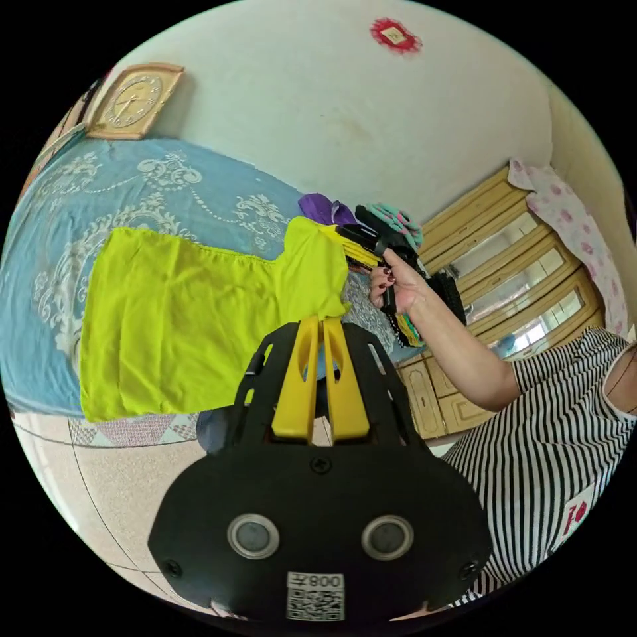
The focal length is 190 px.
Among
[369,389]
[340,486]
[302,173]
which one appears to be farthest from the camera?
[302,173]

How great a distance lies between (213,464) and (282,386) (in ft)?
0.139

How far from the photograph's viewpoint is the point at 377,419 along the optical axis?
0.064 meters

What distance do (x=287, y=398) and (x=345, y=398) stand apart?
24mm

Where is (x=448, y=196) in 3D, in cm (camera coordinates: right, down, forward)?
(110.6, -109.3, 114.6)

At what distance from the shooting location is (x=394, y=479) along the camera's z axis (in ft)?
0.135

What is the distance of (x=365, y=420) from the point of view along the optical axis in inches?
2.53

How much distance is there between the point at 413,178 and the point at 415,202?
249 millimetres

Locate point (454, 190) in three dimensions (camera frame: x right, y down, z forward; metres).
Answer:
(1.128, -1.121, 1.078)

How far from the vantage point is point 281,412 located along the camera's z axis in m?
0.067

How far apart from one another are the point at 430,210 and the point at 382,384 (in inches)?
71.56

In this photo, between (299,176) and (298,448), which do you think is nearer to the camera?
(298,448)

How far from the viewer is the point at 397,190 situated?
1.061 metres

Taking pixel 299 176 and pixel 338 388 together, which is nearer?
pixel 338 388

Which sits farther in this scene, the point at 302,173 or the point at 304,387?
the point at 302,173

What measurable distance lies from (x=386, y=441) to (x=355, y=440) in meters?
0.012

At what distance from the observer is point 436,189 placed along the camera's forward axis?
1068 millimetres

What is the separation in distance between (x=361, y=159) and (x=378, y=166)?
129 millimetres

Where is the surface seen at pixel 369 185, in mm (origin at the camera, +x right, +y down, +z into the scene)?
(317, -903, 994)

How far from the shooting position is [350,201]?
42.88 inches

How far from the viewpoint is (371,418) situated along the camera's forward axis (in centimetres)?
6.4

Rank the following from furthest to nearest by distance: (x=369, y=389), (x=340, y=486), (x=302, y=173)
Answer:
(x=302, y=173), (x=369, y=389), (x=340, y=486)

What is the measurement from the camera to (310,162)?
2.552 ft
